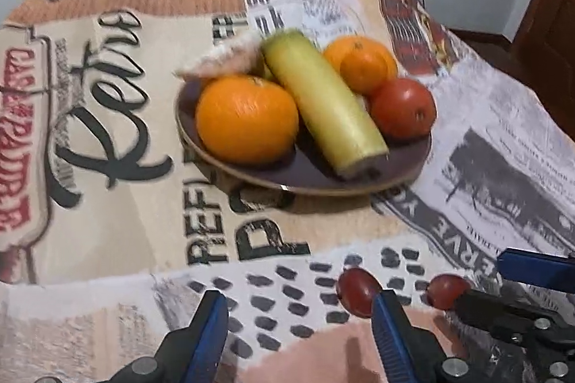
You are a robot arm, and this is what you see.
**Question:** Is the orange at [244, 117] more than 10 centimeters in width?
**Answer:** No

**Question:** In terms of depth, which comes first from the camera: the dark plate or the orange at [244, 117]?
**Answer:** It looks like the orange is nearer.

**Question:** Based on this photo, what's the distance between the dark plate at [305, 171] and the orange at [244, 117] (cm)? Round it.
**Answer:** Looks like 6 centimeters.

